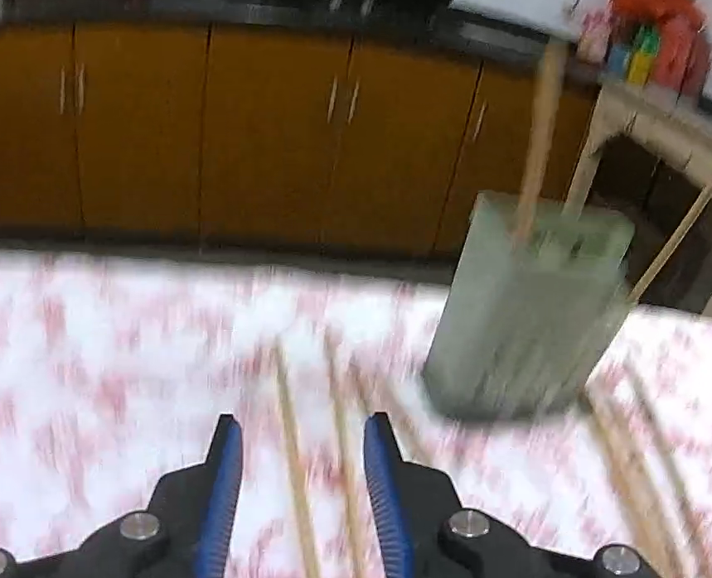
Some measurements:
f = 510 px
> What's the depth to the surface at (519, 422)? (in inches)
Roughly 14.2in from the viewpoint.
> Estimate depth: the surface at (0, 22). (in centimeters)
The surface at (0, 22) sits about 101.0cm away.
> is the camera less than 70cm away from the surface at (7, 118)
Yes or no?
no
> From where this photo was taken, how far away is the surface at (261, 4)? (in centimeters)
The surface at (261, 4) sits about 127.3cm away.
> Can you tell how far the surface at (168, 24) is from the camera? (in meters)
Looks like 1.139m.
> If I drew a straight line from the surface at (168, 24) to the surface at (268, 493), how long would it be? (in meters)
~1.261m
